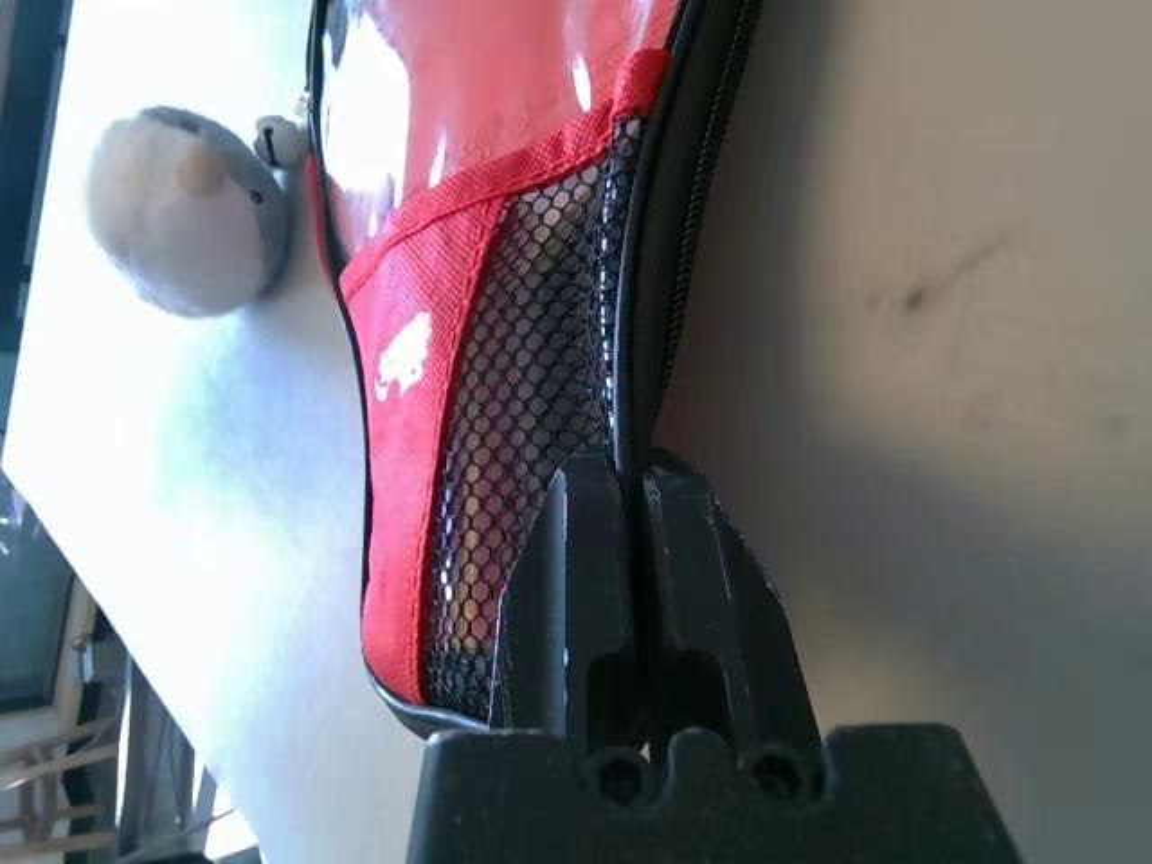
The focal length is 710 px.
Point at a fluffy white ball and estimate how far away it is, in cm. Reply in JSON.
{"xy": [188, 206], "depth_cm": 25.0}
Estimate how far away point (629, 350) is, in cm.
12.0
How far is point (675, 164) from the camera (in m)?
0.125
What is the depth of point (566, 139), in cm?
14.2
